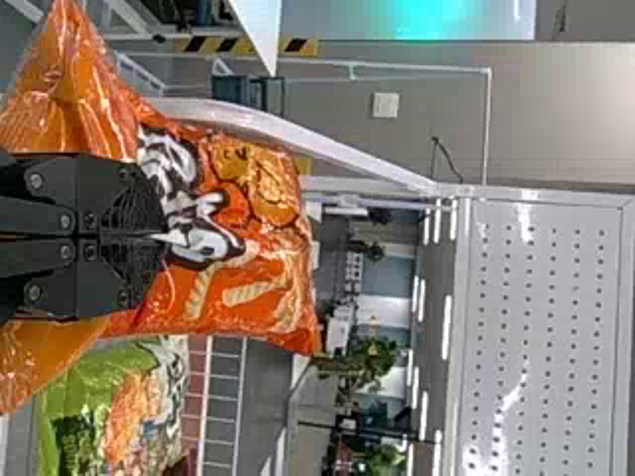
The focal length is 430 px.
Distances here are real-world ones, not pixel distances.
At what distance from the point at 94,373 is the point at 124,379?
1.31 inches

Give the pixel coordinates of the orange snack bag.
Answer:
(227, 225)

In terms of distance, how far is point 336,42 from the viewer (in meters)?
2.197

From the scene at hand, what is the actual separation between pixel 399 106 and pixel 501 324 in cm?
181.1

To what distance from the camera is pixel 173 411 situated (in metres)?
0.449

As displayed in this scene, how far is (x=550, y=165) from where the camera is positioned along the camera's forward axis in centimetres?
201.2

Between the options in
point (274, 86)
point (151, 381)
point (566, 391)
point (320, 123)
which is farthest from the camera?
point (320, 123)

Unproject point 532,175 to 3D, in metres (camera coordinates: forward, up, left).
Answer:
(2.024, 0.293, -1.008)

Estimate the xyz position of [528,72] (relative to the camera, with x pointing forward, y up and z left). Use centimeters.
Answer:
(205.0, 79.1, -100.6)

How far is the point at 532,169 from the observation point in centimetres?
202.5

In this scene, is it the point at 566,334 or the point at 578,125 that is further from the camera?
the point at 578,125

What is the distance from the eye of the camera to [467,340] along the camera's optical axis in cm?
49.7

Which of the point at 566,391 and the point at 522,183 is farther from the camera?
the point at 522,183

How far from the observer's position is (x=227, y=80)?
173.7cm

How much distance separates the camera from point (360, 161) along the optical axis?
15.32 inches

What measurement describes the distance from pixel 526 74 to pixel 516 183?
52.2cm

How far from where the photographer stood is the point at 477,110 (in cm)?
207.6

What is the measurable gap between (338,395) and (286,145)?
7.639 meters
